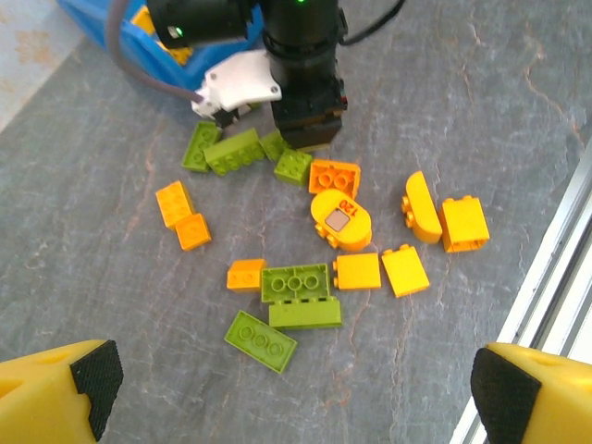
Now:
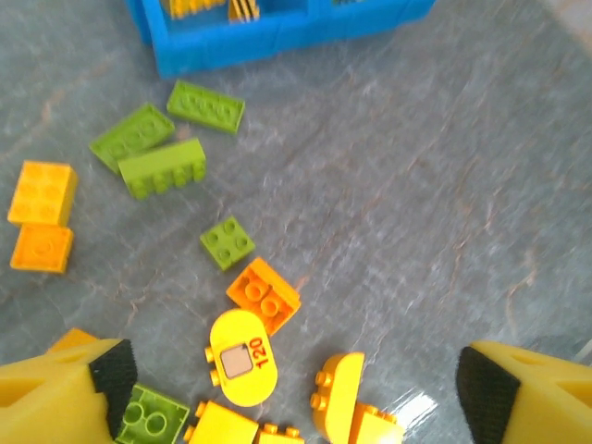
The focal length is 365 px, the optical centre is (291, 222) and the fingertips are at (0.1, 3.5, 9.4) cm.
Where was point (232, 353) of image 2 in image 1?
[332, 217]
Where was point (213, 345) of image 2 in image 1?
[317, 220]
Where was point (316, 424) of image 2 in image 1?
[419, 237]
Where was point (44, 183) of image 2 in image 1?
[172, 197]
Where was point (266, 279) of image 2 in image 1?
[327, 165]
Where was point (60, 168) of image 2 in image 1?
[174, 184]
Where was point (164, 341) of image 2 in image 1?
[291, 244]
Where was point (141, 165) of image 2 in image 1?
[214, 151]
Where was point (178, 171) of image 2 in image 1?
[241, 152]
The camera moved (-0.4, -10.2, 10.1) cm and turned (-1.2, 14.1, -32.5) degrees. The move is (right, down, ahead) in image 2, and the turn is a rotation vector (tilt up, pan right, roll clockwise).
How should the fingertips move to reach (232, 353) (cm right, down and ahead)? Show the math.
Match in image 1: (332, 217)
Lens distortion: small
Corrected for the turn = (332, 217) rotated by (1.2, -14.1, 32.5) degrees = (245, 208)
Shift in y = 208 − 353 = -145 px
Pixels from centre = 208 − 222 = -14 px
Depth = (focal length × move down − pixels from centre × move ahead) / shift = (365 × (-10.2) − (-14) × 10.1) / (-145) = (-3723 − (-141.4)) / (-145) = -3581.6 / (-145) = 24.7 cm
Right of the camera = (x − centre x) × depth / focal length = (232 − 291) × 24.7 / 365 = -4.0 cm
Down from the camera = (y − centre y) × depth / focal length = (353 − 222) × 24.7 / 365 = 8.9 cm
From the fingertips = (right, down, depth) − fingertips = (-4.0, 8.9, 24.7) − (0.1, 3.5, 9.4) = (-4.1, 5.4, 15.3) cm
Between the fingers? no
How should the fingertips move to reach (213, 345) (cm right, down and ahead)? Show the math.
Match in image 1: (317, 220)
Lens distortion: small
Corrected for the turn = (317, 220) rotated by (1.2, -14.1, 32.5) degrees = (230, 202)
Shift in y = 202 − 345 = -143 px
Pixels from centre = 202 − 222 = -20 px
Depth = (focal length × move down − pixels from centre × move ahead) / shift = (365 × (-10.2) − (-20) × 10.1) / (-143) = (-3723 − (-202)) / (-143) = -3521 / (-143) = 24.6 cm
Right of the camera = (x − centre x) × depth / focal length = (213 − 291) × 24.6 / 365 = -5.3 cm
Down from the camera = (y − centre y) × depth / focal length = (345 − 222) × 24.6 / 365 = 8.3 cm
From the fingertips = (right, down, depth) − fingertips = (-5.3, 8.3, 24.6) − (0.1, 3.5, 9.4) = (-5.4, 4.8, 15.2) cm
Between the fingers? no
